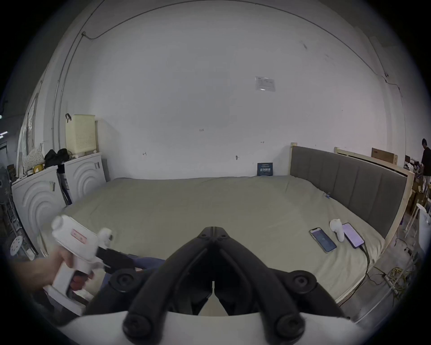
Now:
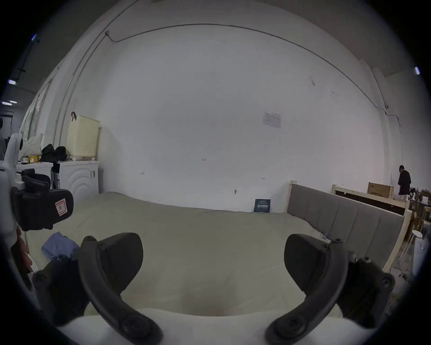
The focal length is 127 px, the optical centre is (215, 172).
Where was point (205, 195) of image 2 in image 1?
[207, 165]
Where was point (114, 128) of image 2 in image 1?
[110, 118]
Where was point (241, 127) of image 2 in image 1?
[234, 93]
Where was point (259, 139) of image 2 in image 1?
[254, 103]
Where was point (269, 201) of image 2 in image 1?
[271, 164]
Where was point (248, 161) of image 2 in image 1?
[246, 126]
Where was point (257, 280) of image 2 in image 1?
[261, 237]
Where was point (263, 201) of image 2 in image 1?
[265, 165]
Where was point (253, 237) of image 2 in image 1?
[256, 198]
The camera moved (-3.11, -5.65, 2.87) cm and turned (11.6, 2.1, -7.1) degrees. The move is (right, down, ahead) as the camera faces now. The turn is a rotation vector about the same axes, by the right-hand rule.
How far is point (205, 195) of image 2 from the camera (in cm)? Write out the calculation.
In image 1: (207, 165)
Lens distortion: small
Without the rotation = (207, 165) rotated by (-11.6, -2.1, 7.1) degrees = (202, 190)
Parallax in y = 190 - 195 = -5 px, too small to triangulate
Depth ≈ 122.9 cm
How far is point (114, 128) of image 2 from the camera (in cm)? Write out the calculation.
In image 1: (110, 118)
Lens distortion: too large to triangulate
Depth ≈ 115.1 cm
